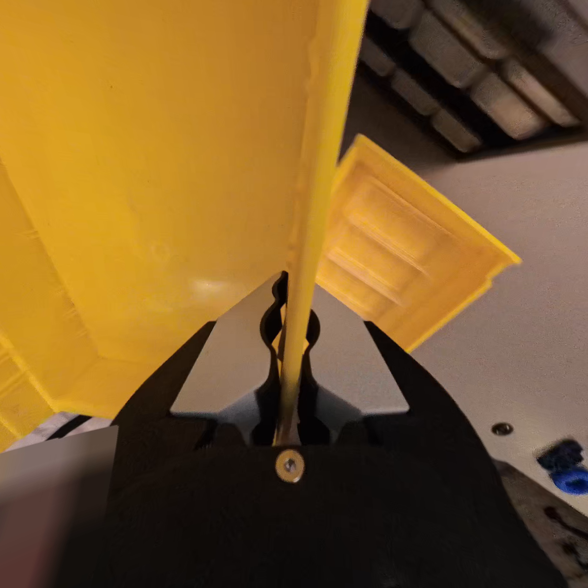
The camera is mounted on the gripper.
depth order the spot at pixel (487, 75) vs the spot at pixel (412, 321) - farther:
spot at pixel (412, 321)
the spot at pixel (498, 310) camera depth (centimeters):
37.4
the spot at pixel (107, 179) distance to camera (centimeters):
14.4
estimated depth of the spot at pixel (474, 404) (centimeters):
45.1
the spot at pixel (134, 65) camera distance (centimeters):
11.5
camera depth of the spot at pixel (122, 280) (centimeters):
18.3
